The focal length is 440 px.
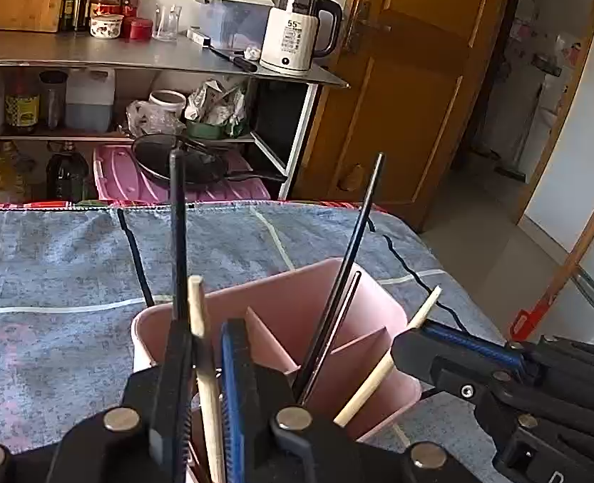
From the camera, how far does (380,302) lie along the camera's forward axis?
262mm

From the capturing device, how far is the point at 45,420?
246 millimetres

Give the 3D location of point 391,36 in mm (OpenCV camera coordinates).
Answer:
(347, -678, 1358)

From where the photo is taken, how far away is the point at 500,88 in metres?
3.146

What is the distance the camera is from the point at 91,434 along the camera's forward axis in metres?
0.069

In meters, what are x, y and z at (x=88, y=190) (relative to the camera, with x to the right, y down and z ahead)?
(-0.691, -0.170, 1.340)

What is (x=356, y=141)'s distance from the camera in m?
1.566

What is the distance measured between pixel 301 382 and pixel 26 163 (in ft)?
4.652

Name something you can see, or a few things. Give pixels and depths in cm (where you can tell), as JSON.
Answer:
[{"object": "black chopstick", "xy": [179, 229]}, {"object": "pale wooden chopstick", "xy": [209, 393], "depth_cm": 11.3}, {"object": "pink utensil holder", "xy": [361, 300], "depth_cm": 27.0}]

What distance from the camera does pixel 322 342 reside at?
20.3 centimetres

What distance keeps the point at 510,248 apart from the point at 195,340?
267.8 cm

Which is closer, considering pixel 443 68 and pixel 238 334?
pixel 238 334

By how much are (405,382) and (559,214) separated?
2.827m

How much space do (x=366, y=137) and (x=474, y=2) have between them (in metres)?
0.718

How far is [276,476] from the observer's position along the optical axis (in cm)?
7.1

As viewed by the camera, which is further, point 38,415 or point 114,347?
point 114,347

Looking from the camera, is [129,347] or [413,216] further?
[413,216]

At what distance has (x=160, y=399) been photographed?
0.081 m
